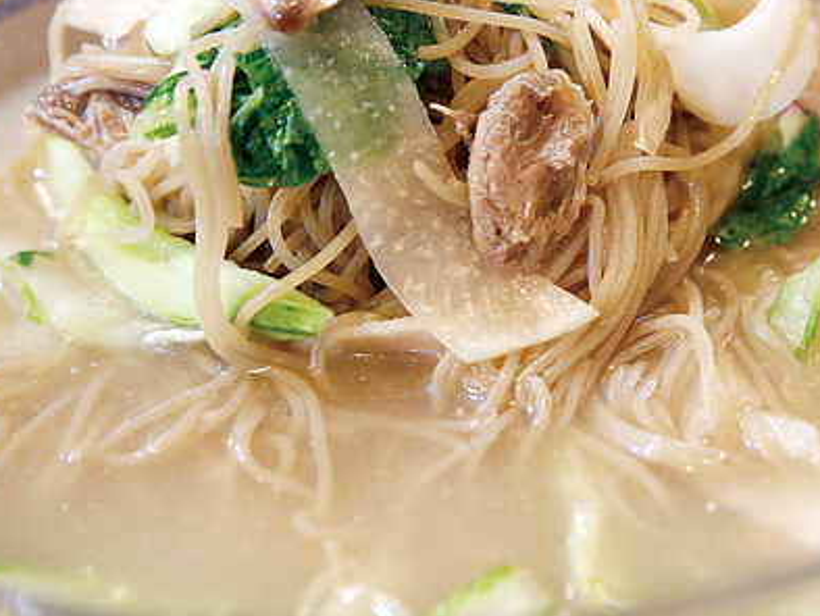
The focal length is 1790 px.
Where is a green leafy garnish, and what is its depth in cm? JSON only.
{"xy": [248, 123], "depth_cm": 31.1}
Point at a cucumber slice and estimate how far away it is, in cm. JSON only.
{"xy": [494, 604], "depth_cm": 27.5}
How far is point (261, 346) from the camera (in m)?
0.316
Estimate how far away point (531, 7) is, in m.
0.329
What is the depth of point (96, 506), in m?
0.293
